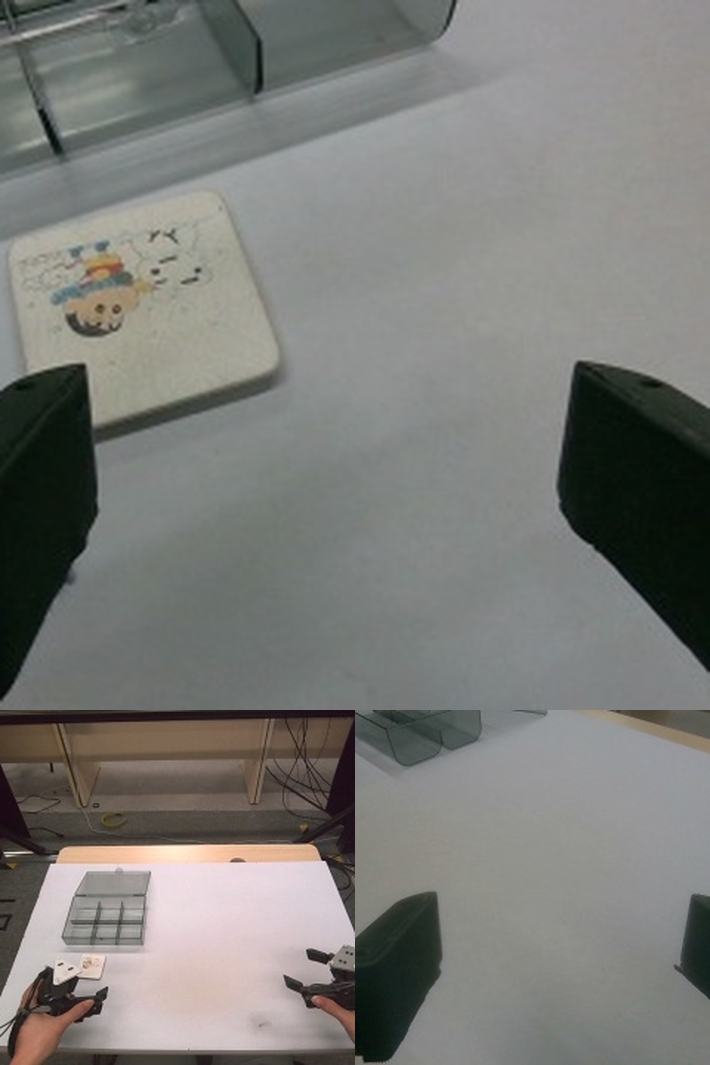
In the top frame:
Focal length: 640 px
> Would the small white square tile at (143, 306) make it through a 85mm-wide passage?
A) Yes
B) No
A) Yes
